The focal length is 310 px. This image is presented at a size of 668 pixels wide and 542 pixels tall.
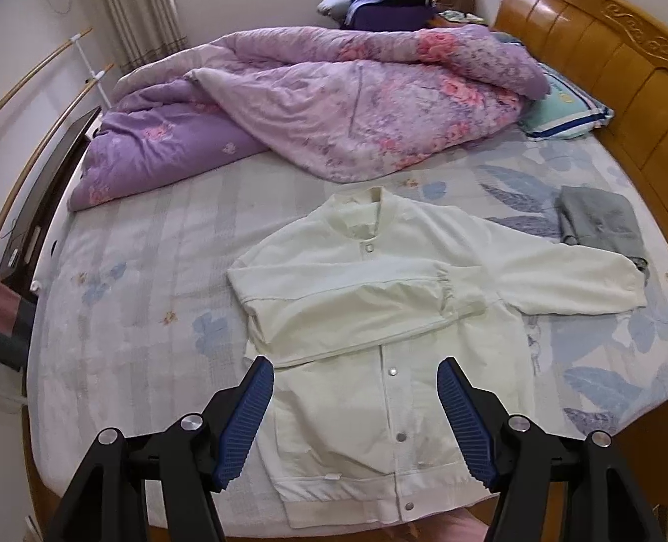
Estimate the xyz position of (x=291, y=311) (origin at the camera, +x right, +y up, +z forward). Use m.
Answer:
(-0.078, -0.073, 0.551)

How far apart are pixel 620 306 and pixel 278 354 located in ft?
2.582

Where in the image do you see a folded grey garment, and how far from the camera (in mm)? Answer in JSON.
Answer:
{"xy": [597, 222], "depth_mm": 554}

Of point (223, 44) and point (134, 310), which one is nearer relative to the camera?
point (134, 310)

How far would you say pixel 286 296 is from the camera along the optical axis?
0.571 metres

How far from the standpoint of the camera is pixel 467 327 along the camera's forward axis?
19.98 inches

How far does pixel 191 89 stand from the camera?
2.781 feet

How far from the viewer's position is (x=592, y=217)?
56.4 centimetres

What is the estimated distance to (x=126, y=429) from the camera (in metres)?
0.485

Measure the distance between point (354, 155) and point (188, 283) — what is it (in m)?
0.495

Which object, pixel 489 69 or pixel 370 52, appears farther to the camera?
pixel 370 52

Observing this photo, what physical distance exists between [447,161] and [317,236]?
41.9 cm

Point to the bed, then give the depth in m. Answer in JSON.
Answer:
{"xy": [164, 242], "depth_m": 0.711}

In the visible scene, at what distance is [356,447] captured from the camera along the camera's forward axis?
417 mm

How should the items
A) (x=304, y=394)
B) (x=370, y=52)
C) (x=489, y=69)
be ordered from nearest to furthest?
(x=304, y=394)
(x=489, y=69)
(x=370, y=52)

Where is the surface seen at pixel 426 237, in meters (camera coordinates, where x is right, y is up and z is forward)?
(0.189, 0.069, 0.606)

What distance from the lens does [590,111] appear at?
687mm

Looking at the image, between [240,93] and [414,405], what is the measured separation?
88.5 cm

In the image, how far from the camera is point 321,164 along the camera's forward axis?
29.60 inches

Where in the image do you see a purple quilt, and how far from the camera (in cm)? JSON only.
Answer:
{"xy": [305, 108], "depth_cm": 73.8}
